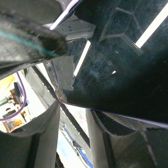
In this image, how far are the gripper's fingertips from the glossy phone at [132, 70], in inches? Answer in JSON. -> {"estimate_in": 3.2}
